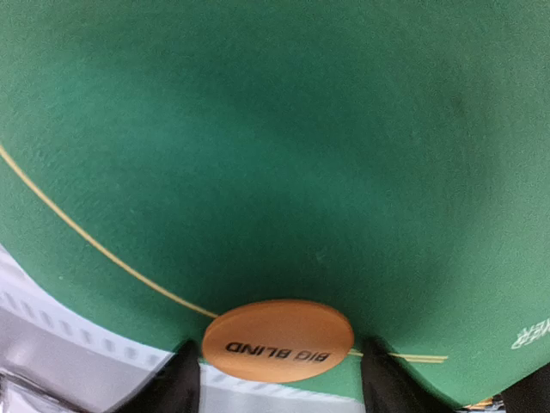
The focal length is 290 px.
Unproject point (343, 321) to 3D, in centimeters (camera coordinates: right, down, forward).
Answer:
(2.0, 3.5, 8.1)

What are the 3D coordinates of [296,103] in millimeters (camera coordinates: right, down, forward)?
(4, -18, 49)

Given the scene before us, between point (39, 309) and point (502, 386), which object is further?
point (502, 386)

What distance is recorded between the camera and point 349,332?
8.4cm

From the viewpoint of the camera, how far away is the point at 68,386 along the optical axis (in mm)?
207

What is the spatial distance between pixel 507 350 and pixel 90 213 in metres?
0.191

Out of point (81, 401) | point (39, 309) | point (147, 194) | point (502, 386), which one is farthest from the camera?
point (81, 401)

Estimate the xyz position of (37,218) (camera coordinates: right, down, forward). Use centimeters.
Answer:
(-6.6, 0.4, 6.2)

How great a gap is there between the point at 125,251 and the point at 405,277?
0.249 feet

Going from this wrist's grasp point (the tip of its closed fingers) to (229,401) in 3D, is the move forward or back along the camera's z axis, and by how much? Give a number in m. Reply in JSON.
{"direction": "forward", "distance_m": 0.071}

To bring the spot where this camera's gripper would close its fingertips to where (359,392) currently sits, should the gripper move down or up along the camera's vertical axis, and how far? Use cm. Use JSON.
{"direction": "down", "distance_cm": 3.9}

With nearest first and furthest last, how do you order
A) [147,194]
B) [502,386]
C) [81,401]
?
[147,194] < [502,386] < [81,401]

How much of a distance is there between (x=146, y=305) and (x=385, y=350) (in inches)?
2.94

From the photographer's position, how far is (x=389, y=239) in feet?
0.221

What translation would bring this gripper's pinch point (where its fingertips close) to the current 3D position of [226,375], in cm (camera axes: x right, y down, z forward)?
(-2.6, 3.3, 3.4)

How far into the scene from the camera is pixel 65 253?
6.9 cm

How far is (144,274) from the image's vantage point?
0.073m

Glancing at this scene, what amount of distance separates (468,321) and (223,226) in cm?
9.9

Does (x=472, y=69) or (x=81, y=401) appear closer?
(x=472, y=69)

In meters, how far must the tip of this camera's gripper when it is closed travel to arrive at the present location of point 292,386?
0.034

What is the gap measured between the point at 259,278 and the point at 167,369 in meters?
0.040

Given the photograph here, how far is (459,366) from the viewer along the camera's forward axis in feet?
0.365

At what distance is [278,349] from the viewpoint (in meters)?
0.085

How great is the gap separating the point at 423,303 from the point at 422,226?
33 mm

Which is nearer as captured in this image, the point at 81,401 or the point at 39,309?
the point at 39,309

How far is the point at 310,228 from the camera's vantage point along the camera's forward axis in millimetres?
65

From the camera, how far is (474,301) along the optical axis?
0.276 ft
